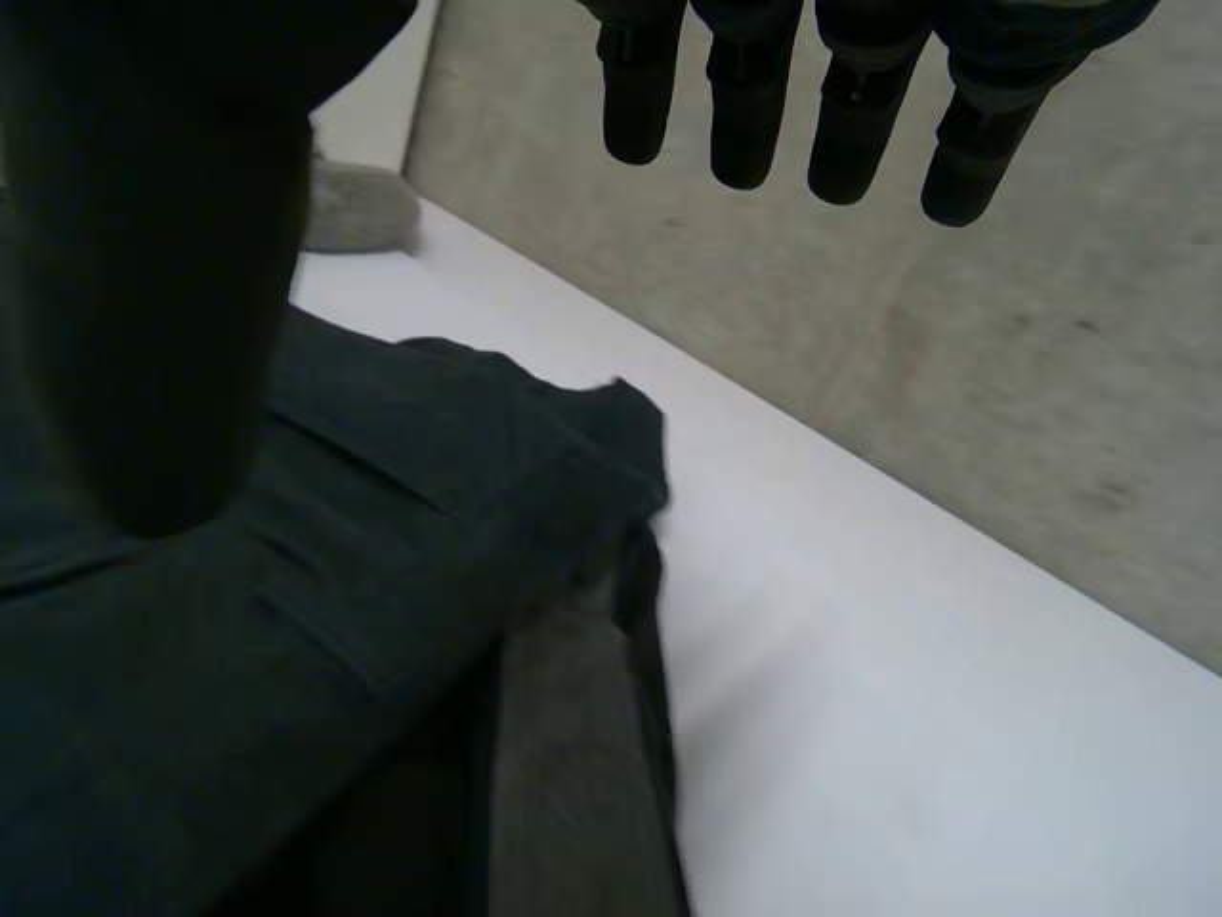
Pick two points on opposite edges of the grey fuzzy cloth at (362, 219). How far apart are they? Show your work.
Real span ~ 7.0 cm
Endpoints: (358, 253), (369, 166)
Apparent span = sqrt((369 - 358)**2 + (253 - 166)**2) = 88 px
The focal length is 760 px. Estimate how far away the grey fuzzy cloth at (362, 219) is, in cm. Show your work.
Distance = focal length * real span / apparent span = 760 * 7.0 / 88 = 60.5 cm
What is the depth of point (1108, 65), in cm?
49.0
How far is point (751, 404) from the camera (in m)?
0.649
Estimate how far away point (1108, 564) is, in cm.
54.1
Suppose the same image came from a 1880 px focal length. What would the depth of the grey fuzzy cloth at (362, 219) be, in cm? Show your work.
Distance = focal length * real span / apparent span = 1880 * 7.0 / 88 = 149.5 cm
